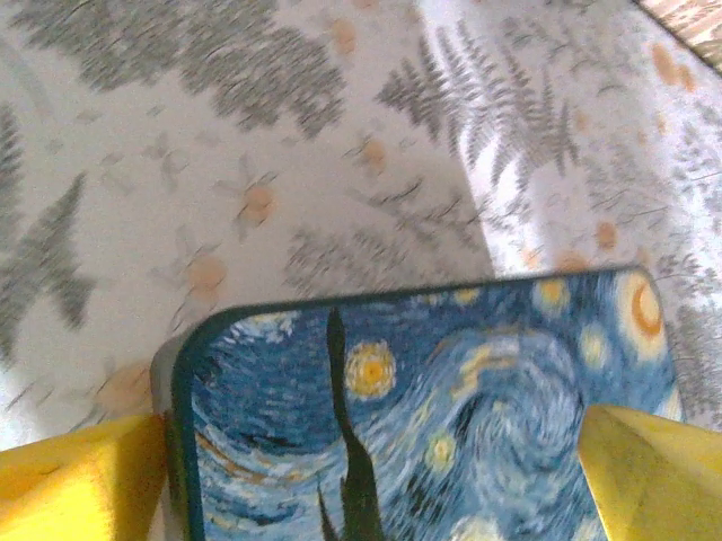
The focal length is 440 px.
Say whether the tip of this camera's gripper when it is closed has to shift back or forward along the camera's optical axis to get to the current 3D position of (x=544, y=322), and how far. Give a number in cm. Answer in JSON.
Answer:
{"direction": "forward", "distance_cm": 3.7}

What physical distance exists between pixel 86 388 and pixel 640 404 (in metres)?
0.180

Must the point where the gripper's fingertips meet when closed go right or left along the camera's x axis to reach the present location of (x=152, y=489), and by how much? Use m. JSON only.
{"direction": "left", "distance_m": 0.045}

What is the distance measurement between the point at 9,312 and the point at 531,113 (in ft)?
0.909

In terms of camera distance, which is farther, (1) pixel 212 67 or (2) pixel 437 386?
(1) pixel 212 67

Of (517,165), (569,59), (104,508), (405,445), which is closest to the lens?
(104,508)

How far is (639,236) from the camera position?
315 millimetres

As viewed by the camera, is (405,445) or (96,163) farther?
(96,163)

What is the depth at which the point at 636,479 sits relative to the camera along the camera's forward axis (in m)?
0.075

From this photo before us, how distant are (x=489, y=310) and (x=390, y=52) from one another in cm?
15.8

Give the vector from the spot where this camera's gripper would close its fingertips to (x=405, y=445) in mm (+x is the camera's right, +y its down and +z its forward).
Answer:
(8, 6, 8)

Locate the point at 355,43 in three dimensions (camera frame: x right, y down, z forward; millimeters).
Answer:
(-4, -110, 210)

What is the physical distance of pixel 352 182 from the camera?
0.640 feet

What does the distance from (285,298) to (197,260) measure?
0.035m

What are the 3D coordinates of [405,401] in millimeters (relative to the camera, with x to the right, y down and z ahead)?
(10, 31, 104)

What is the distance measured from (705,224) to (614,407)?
0.383 m

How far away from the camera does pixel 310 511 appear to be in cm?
9.1

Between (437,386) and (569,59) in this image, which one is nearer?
(437,386)

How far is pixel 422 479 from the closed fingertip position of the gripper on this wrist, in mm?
21

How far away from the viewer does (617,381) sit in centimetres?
14.4

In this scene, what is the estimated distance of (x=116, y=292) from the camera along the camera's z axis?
0.463 feet

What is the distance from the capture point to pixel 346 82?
0.203m

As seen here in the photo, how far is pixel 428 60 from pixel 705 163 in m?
0.321

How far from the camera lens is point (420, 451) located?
10.4cm

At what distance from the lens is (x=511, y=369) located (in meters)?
0.121

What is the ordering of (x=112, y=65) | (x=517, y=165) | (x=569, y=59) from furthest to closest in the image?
(x=569, y=59), (x=517, y=165), (x=112, y=65)

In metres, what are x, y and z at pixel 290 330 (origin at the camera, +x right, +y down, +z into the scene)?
(-0.016, 0.013, 0.094)
